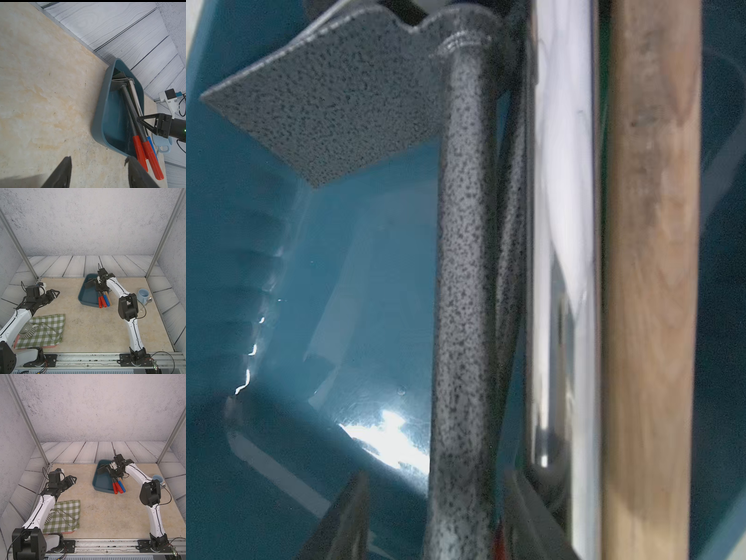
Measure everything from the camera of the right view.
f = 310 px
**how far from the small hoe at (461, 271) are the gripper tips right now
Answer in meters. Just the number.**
0.059

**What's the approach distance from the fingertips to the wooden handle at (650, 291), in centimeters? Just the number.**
2.0

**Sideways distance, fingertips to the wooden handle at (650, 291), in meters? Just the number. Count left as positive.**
-0.061

